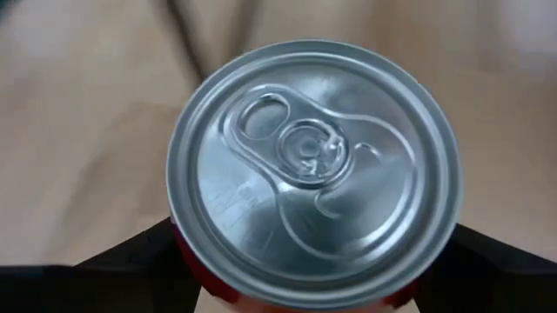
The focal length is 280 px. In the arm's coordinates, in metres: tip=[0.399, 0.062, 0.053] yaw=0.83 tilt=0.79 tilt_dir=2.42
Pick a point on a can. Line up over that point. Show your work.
Can: at (314, 169)
Going straight down, the gripper lands at: (304, 205)
Error right in the picture: about 0.000 m
Error up in the picture: about -0.003 m
Picture right, in the arm's axes = (cos(yaw), sin(yaw)) = (cos(0.83), sin(0.83)) = (0.675, 0.738)
Picture up, in the arm's axes = (-sin(yaw), cos(yaw)) = (-0.738, 0.675)
Move = error right * picture right + error up * picture up = 0.000 * (0.675, 0.738) + (-0.003) * (-0.738, 0.675) = (0.002, -0.002) m
Goal = tip + move = (0.399, 0.062) + (0.002, -0.002) = (0.401, 0.060) m
Distance to move = sqrt(0.002^2 + (-0.002)^2) = 0.003 m
Lined up already (within 0.02 m)? 0.003 < 0.02, so yes
